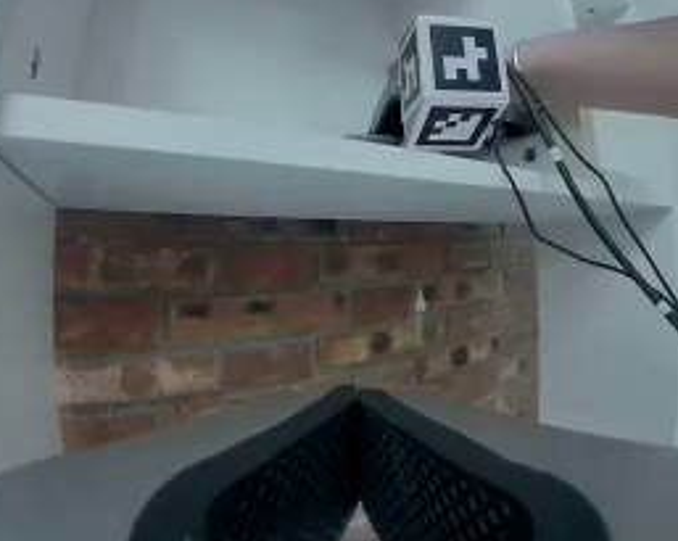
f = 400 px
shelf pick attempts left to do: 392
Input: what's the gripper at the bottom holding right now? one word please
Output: nothing
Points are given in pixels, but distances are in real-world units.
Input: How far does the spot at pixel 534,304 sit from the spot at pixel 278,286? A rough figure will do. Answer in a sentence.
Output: Measured point to point, the spot at pixel 278,286 and the spot at pixel 534,304 are 59cm apart.
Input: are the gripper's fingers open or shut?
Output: shut at the tips
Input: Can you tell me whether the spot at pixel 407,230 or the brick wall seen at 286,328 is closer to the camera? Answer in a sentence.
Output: Between the spot at pixel 407,230 and the brick wall seen at 286,328, the one closer to the camera is the brick wall seen at 286,328.
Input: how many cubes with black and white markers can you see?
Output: there is one marker cube.
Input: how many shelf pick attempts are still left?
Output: there are 392 attempts left.
